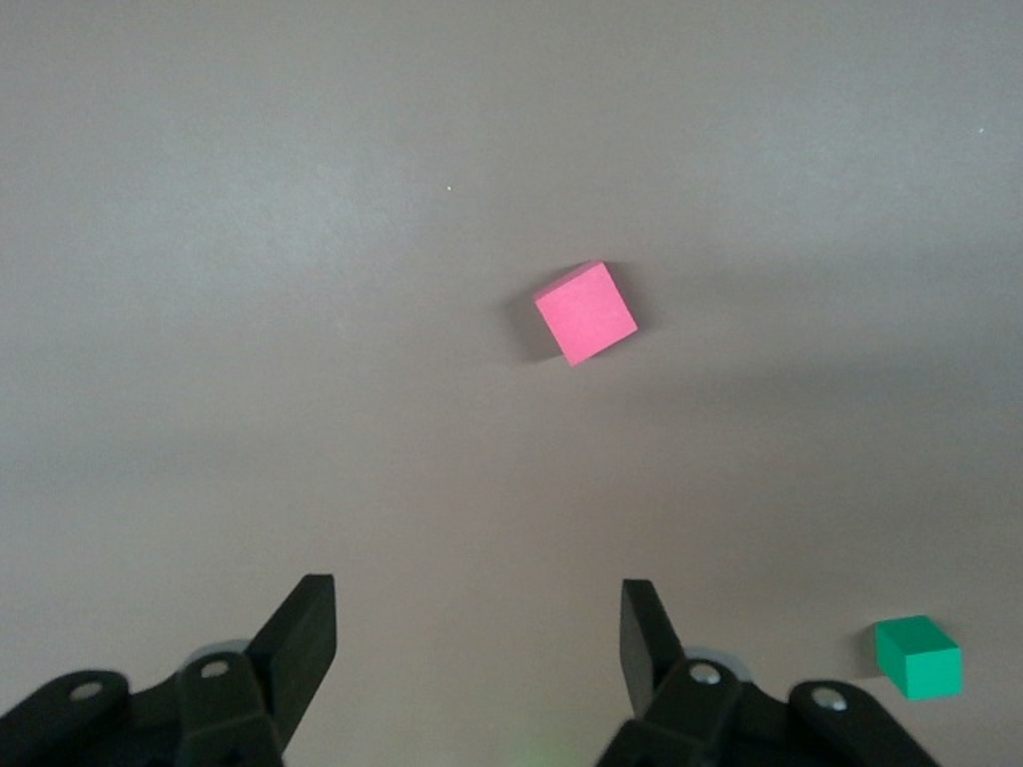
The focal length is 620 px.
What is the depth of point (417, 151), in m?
0.50
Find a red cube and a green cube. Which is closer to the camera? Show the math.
Red cube: at (585, 315), depth ≈ 47.2 cm
Green cube: at (916, 657), depth ≈ 55.4 cm
Comparison: 47.2 < 55.4
Answer: red cube
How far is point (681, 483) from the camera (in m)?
0.57
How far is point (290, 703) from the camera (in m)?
0.13
